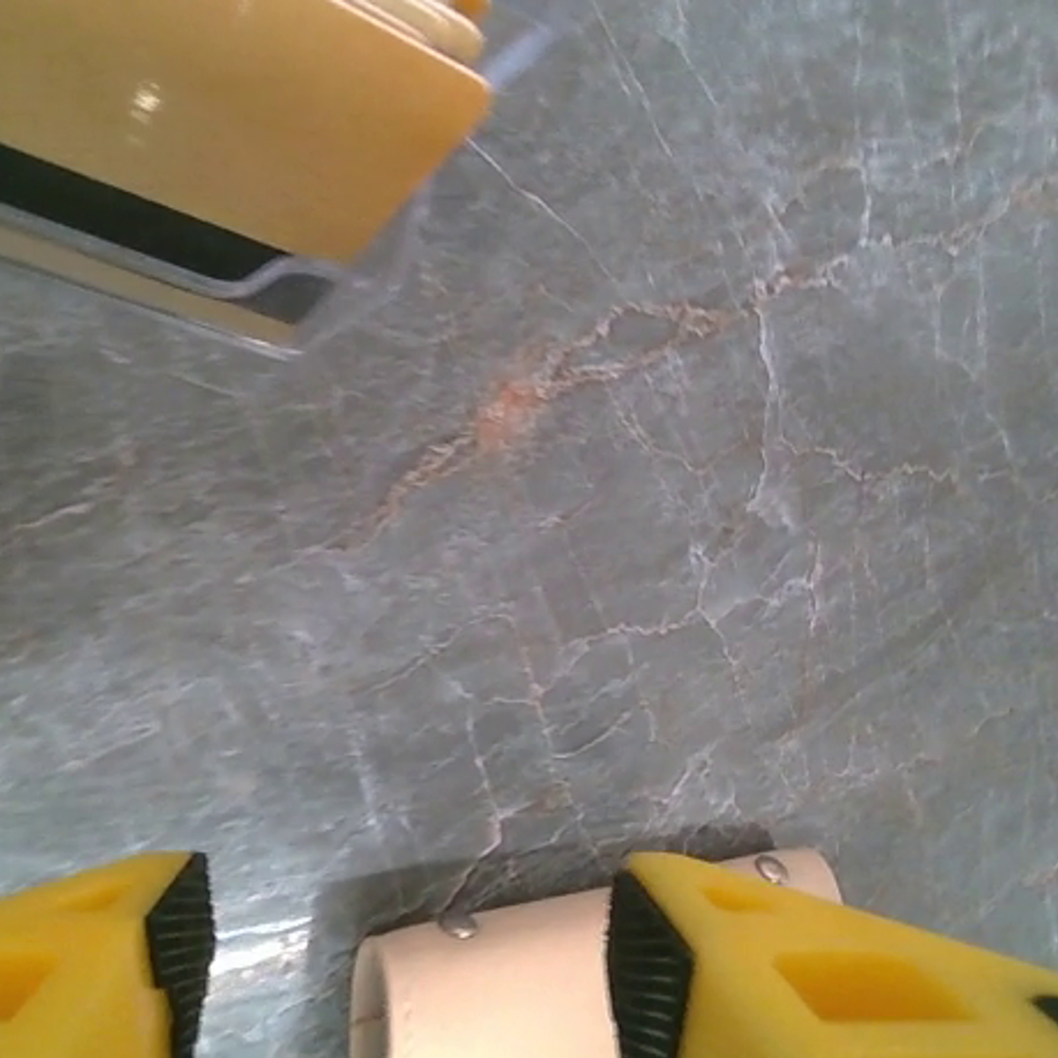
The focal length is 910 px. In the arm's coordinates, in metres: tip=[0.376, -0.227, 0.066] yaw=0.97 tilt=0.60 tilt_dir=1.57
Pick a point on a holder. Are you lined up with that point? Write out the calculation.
Holder: pixel (490, 1017)
Where the gripper would land, going straight down: (243, 748)
Error right in the picture ≈ 0.035 m
Error up in the picture ≈ -0.049 m
Picture right, in the arm's axes = (cos(yaw), sin(yaw)) = (cos(0.97), sin(0.97)) = (0.565, 0.825)
Picture up, in the arm's axes = (-sin(yaw), cos(yaw)) = (-0.825, 0.565)
Move = error right · picture right + error up · picture up = 0.035 · (0.565, 0.825) + (-0.049) · (-0.825, 0.565) = (0.060, 0.001) m
New position = tip + move = (0.376, -0.227) + (0.060, 0.001) = (0.436, -0.226) m
Distance to move = √(0.060² + 0.001²) = 0.060 m
Lined up (within 0.02 m)? 0.060 ≥ 0.02, so no
